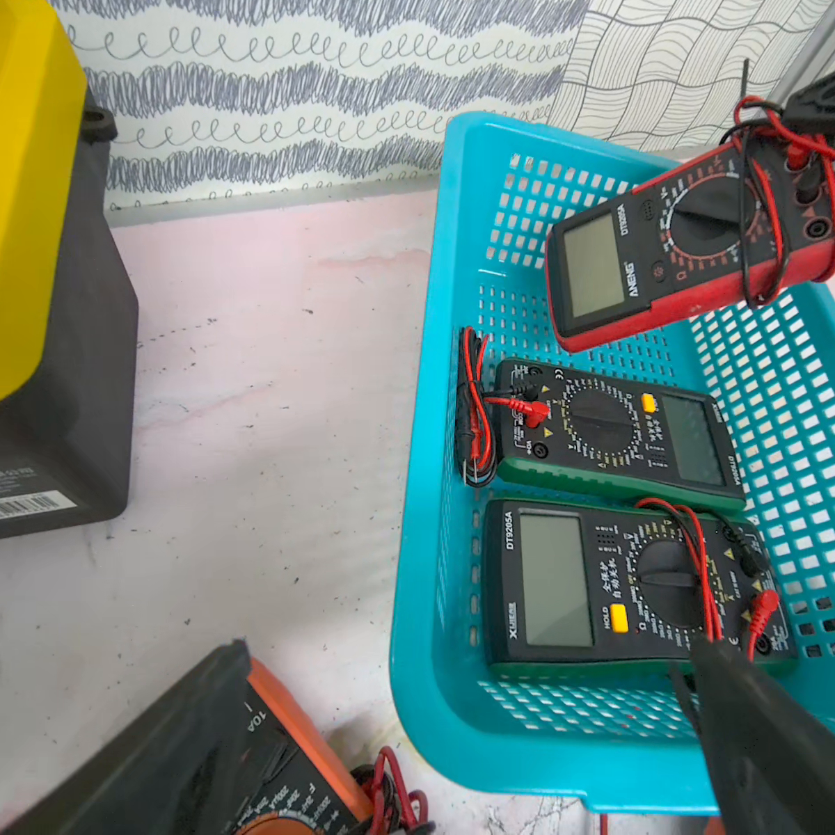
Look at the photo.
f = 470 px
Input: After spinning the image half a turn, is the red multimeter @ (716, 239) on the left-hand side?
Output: yes
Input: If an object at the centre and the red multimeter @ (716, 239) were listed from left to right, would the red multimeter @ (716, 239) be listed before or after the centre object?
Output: after
